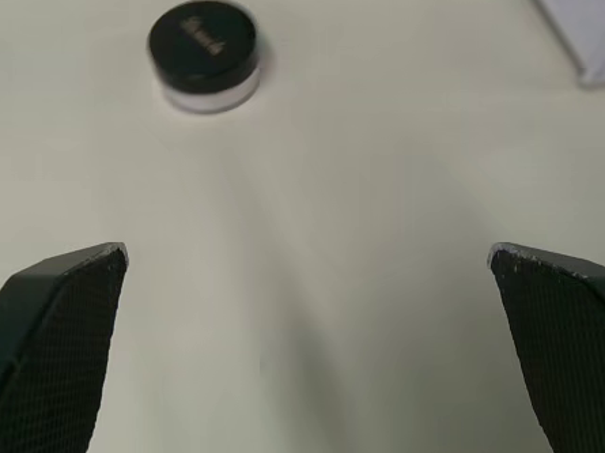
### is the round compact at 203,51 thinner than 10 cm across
yes

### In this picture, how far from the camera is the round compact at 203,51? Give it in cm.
25.6 cm

